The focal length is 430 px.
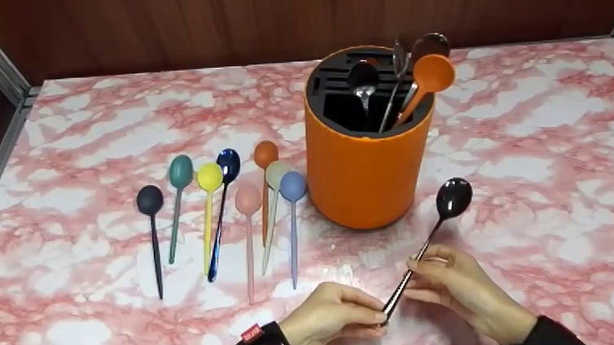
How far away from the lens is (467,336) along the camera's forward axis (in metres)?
0.536

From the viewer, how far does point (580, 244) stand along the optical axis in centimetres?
59.4

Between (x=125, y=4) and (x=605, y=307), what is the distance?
2.736ft

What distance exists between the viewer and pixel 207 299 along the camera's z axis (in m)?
0.577

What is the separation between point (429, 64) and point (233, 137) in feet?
1.283

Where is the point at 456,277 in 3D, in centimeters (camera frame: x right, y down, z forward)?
(15.8, 11.1, 46.9)

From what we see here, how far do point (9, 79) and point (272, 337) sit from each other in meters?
0.744

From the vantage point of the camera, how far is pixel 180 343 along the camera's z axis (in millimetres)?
550

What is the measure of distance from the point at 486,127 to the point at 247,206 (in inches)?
15.99

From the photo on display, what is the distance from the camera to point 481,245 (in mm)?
599

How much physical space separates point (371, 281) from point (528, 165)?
1.012 feet

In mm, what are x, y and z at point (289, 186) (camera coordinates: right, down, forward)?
(-27, 20, 652)

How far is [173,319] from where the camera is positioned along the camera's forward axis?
1.851 feet

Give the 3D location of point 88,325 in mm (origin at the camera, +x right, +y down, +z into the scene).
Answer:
(-288, 200, 565)

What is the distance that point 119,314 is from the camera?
22.48 inches

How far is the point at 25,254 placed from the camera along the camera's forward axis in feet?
2.048

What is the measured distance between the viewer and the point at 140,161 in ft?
2.321
